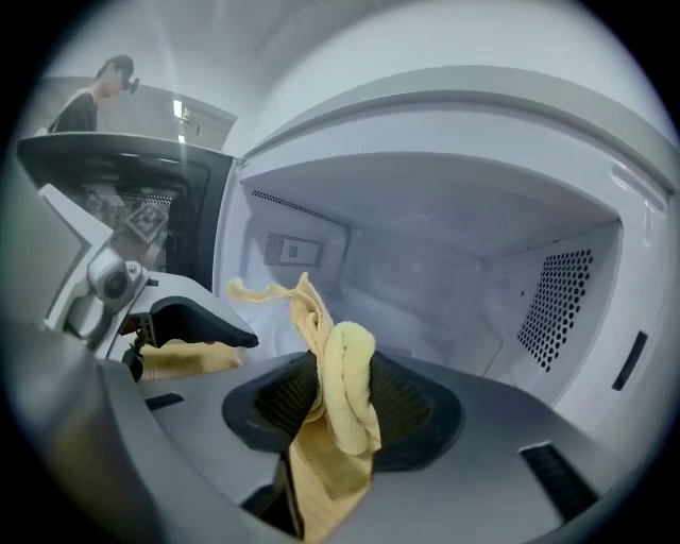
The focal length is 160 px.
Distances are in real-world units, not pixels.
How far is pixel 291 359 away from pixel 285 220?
0.693 feet

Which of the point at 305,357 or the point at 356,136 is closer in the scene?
the point at 356,136

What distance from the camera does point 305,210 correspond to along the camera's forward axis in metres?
0.246

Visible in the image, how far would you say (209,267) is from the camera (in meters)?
0.171

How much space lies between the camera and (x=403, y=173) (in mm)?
70

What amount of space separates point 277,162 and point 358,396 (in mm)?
173

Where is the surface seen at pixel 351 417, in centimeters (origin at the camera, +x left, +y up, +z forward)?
(-0.6, -8.8, 7.9)

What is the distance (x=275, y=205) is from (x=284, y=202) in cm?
1.3

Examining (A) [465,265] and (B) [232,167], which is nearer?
(B) [232,167]

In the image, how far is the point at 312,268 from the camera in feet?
1.139

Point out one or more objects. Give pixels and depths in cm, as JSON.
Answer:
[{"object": "yellow cloth", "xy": [347, 373], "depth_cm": 8.5}]

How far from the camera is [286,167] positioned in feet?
0.329

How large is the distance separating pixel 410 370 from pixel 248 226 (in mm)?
226

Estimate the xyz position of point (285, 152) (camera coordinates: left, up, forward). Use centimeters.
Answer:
(4.2, 9.0, 10.0)

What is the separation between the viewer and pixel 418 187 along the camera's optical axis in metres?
0.080

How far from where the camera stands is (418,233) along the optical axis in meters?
0.259

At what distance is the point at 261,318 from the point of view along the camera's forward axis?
0.709 feet

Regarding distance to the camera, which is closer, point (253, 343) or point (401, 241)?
point (253, 343)
